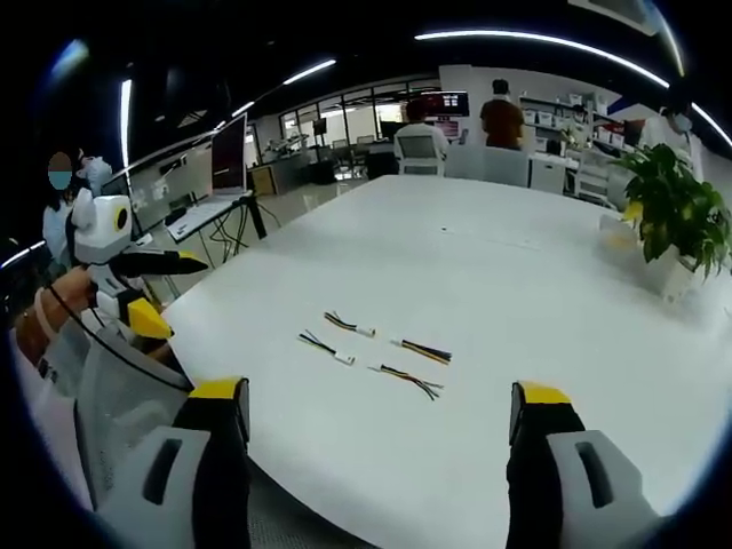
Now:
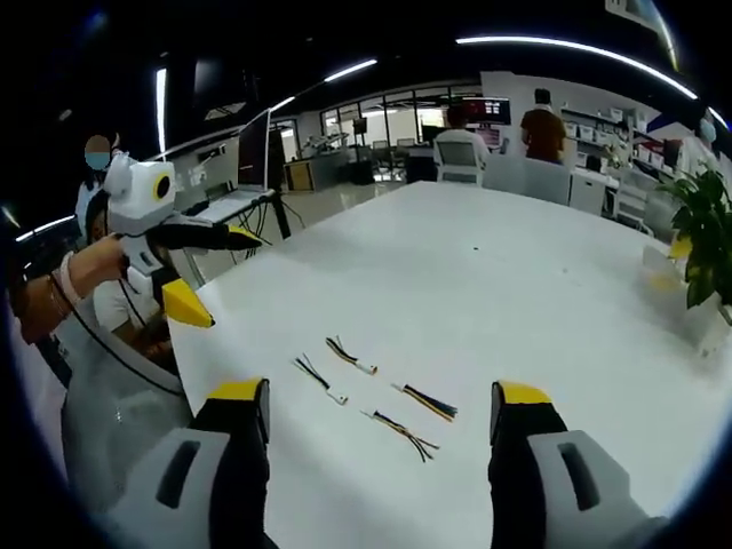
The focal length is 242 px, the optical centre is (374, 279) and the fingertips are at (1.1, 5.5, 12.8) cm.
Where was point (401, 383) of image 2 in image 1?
[399, 339]
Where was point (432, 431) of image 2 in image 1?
[432, 374]
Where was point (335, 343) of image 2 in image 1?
[333, 316]
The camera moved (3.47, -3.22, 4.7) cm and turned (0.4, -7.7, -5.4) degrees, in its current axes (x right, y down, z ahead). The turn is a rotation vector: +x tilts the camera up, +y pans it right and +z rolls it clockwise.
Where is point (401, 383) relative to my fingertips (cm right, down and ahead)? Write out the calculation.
Match in image 1: (399, 339)
Lens distortion: too large to triangulate
Depth by eye ≈ 25.9 cm
Right of the camera ≈ 3.1 cm
Down from the camera ≈ 12.1 cm
Offset = (right, down, depth) - fingertips = (3.1, 12.1, 25.9) - (1.1, 5.5, 12.8) = (2.0, 6.6, 13.1) cm
If I closed now, would that point be between the fingertips? no
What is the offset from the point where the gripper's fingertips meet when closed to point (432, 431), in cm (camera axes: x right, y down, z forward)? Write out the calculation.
Match in image 1: (432, 374)
Lens distortion: too large to triangulate
Depth by eye ≈ 20.4 cm
Right of the camera ≈ 5.9 cm
Down from the camera ≈ 15.4 cm
Offset = (right, down, depth) - fingertips = (5.9, 15.4, 20.4) - (1.1, 5.5, 12.8) = (4.8, 9.9, 7.6) cm
If I closed now, would that point be between the fingertips? no
